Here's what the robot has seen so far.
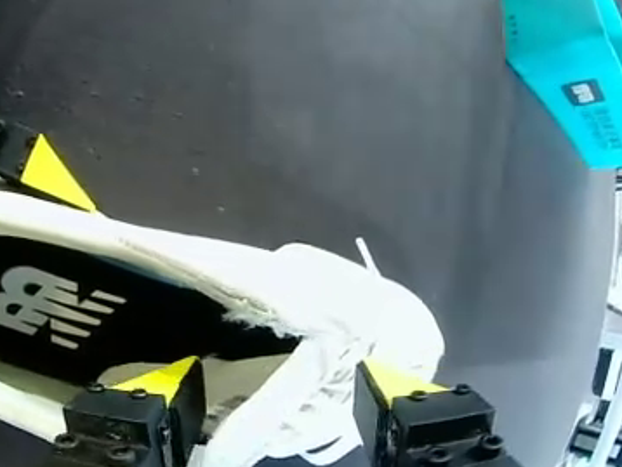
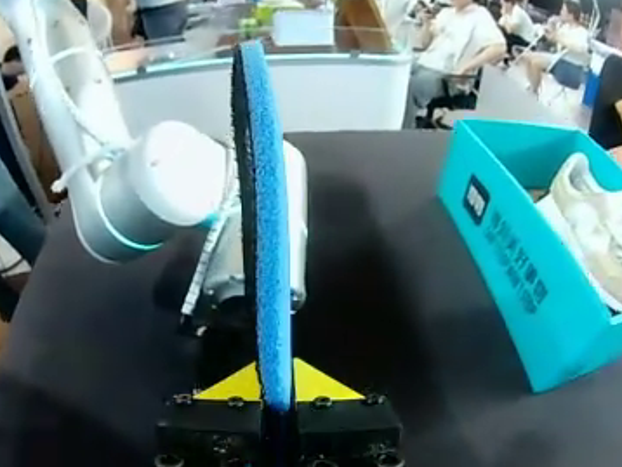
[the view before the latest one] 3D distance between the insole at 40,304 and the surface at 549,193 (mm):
534
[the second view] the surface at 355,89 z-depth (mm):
1176
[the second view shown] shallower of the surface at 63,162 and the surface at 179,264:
surface at 63,162
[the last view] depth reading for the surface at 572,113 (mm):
2796
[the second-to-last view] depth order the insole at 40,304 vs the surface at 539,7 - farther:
surface at 539,7
